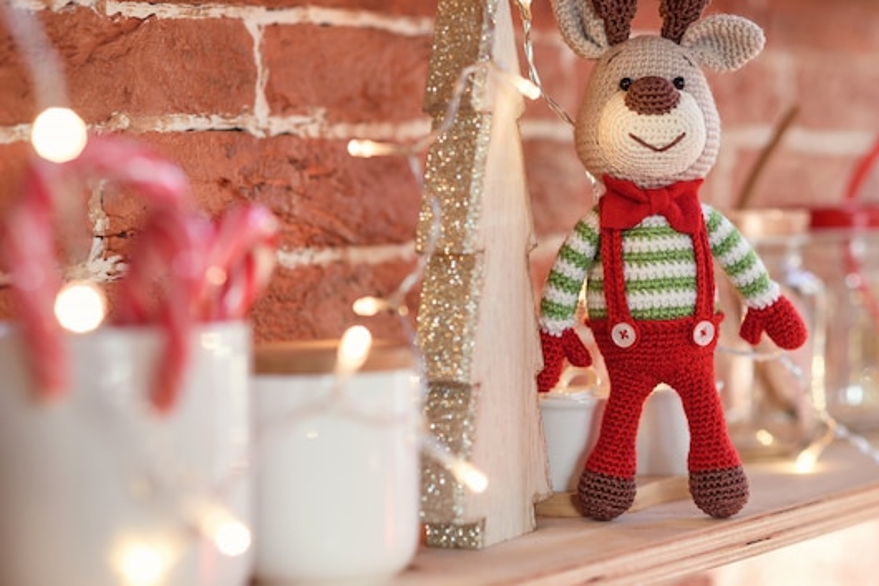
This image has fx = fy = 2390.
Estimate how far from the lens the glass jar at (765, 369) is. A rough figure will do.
56 in

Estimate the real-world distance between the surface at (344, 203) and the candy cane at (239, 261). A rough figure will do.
12 in

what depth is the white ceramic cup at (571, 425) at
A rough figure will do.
48 in

